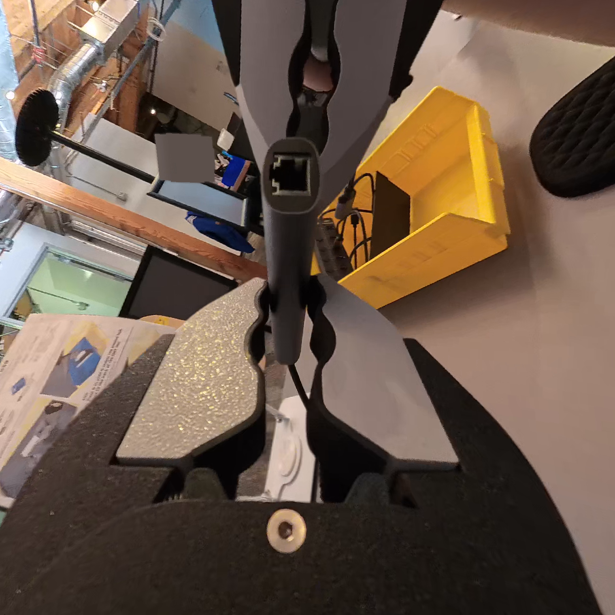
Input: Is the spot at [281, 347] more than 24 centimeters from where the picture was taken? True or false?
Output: false
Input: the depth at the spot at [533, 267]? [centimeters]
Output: 33.4 centimeters
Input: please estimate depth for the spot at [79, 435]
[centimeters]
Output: 6.4 centimeters
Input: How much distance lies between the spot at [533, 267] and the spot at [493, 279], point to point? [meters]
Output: 0.041 meters
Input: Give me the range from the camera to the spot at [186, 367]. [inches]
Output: 3.2 inches
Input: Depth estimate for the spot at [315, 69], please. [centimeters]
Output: 17.9 centimeters
